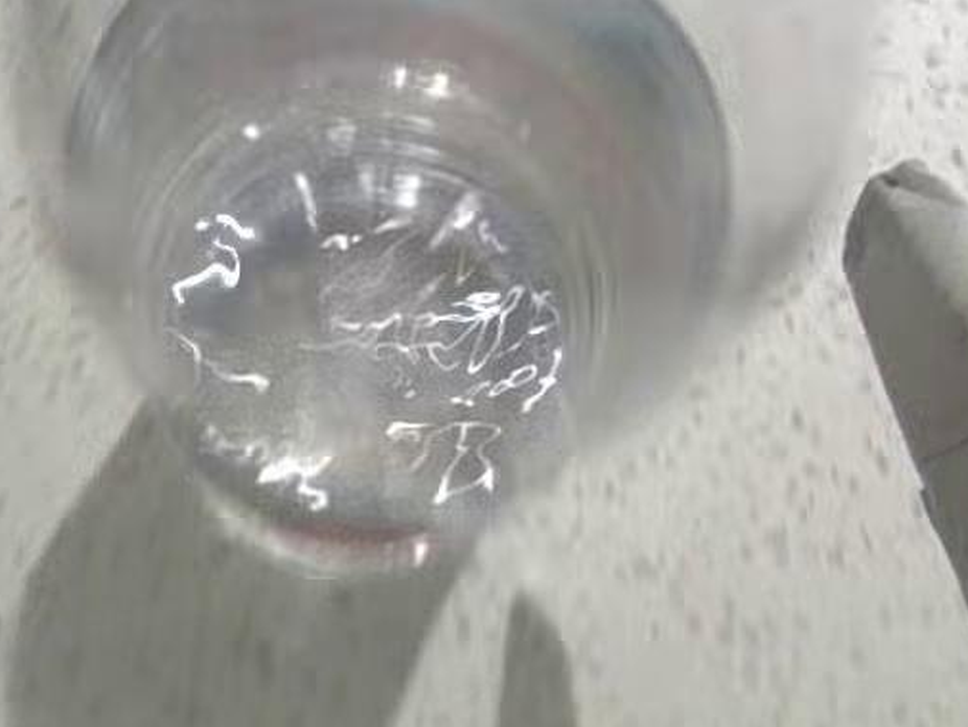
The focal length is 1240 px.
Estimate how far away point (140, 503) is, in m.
0.207
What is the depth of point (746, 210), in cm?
22.3
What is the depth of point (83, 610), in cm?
20.1
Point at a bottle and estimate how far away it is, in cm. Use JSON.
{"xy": [363, 300], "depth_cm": 20.2}
